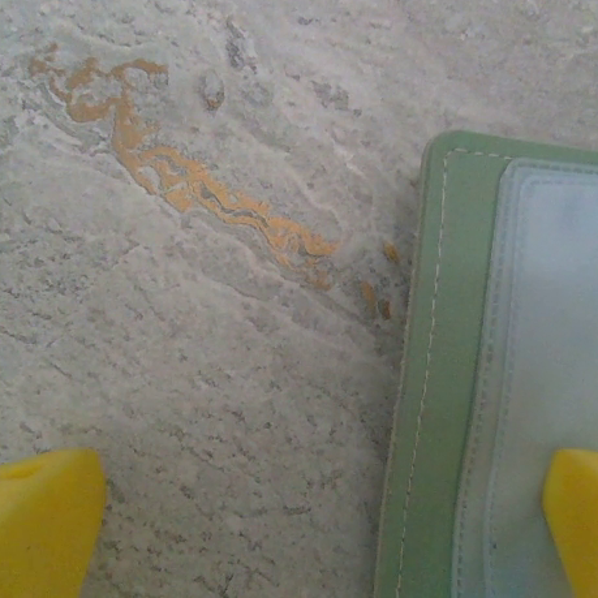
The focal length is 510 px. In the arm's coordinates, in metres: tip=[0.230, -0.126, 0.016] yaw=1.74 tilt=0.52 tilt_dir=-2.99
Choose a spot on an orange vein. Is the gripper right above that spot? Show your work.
Orange vein: at (180, 180)
Where the gripper would land: (324, 470)
Error right in the picture ≈ -0.028 m
Error up in the picture ≈ 0.057 m
Picture right, in the arm's axes = (cos(yaw), sin(yaw)) = (cos(1.74), sin(1.74)) = (-0.168, 0.986)
Picture up, in the arm's axes = (-sin(yaw), cos(yaw)) = (-0.986, -0.168)
Move = error right * picture right + error up * picture up = -0.028 * (-0.168, 0.986) + 0.057 * (-0.986, -0.168) = (-0.051, -0.037) m
Goal = tip + move = (0.230, -0.126) + (-0.051, -0.037) = (0.179, -0.163) m
Length of the move = sqrt((-0.051)^2 + (-0.037)^2) = 0.063 m
Lined up (within 0.02 m)? 0.063 >= 0.02, so no
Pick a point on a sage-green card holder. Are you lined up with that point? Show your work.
Sage-green card holder: at (437, 365)
Where the gripper would land: (324, 470)
Error right in the picture ≈ 0.021 m
Error up in the picture ≈ 0.021 m
Picture right, in the arm's axes = (cos(yaw), sin(yaw)) = (cos(1.74), sin(1.74)) = (-0.168, 0.986)
Picture up, in the arm's axes = (-sin(yaw), cos(yaw)) = (-0.986, -0.168)
Move = error right * picture right + error up * picture up = 0.021 * (-0.168, 0.986) + 0.021 * (-0.986, -0.168) = (-0.024, 0.017) m
Goal = tip + move = (0.230, -0.126) + (-0.024, 0.017) = (0.206, -0.109) m
Length of the move = sqrt((-0.024)^2 + 0.017^2) = 0.029 m
Lined up (within 0.02 m)? 0.029 >= 0.02, so no
